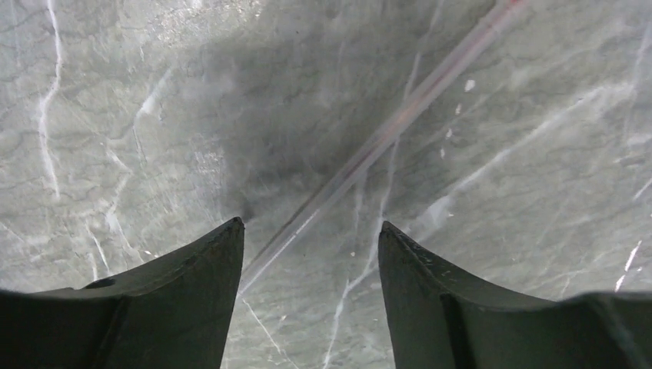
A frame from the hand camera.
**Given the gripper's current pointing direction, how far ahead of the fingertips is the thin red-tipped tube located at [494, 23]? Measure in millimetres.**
38 millimetres

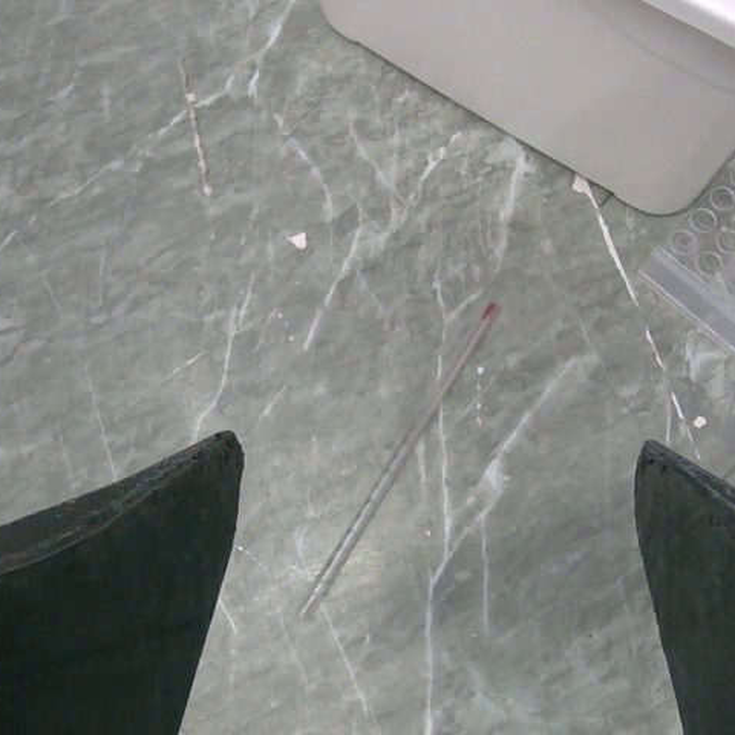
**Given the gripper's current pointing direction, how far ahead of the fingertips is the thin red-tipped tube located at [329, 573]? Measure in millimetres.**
58 millimetres

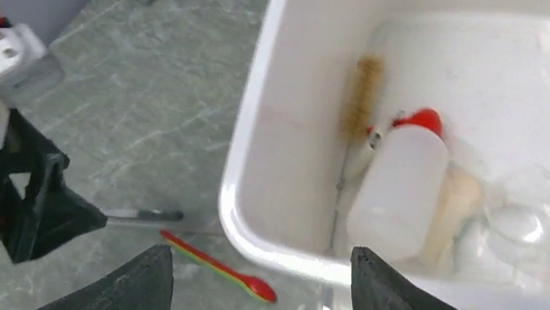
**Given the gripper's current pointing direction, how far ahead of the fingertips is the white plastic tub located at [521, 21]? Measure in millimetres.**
343 millimetres

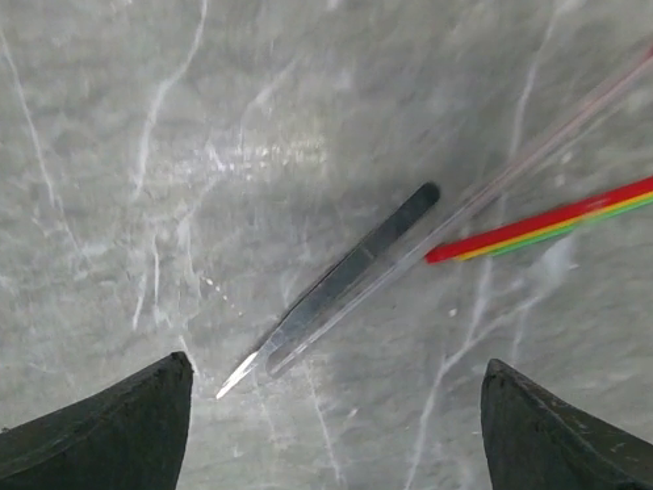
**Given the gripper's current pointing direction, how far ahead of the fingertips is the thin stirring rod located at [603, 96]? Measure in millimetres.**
113 millimetres

